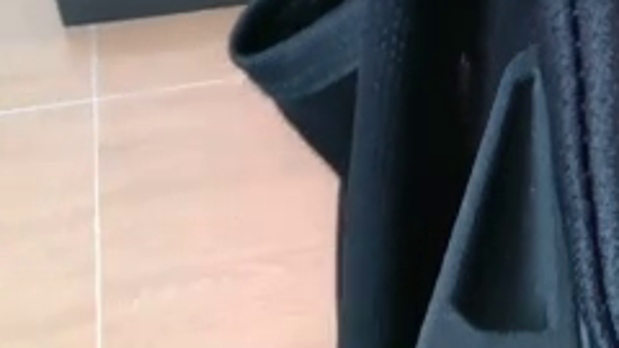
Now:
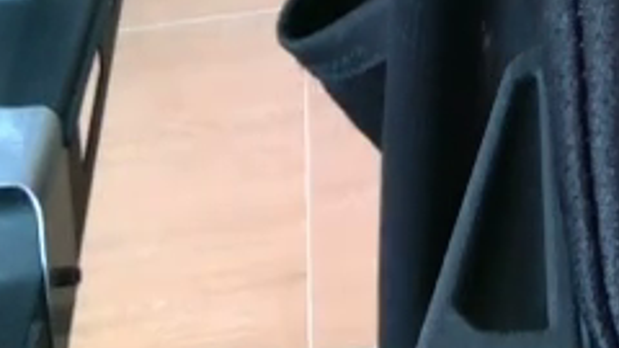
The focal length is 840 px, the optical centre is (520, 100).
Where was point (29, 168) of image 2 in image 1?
out of view
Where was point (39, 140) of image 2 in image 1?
out of view
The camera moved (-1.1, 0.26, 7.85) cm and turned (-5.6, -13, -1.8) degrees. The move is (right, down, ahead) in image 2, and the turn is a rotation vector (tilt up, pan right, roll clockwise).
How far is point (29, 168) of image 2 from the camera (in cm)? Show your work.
Same point in image 1: out of view, so can't triangulate
Depth ≈ 39.6 cm
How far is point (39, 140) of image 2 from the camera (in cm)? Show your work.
Same point in image 1: out of view, so can't triangulate
Depth ≈ 40.9 cm
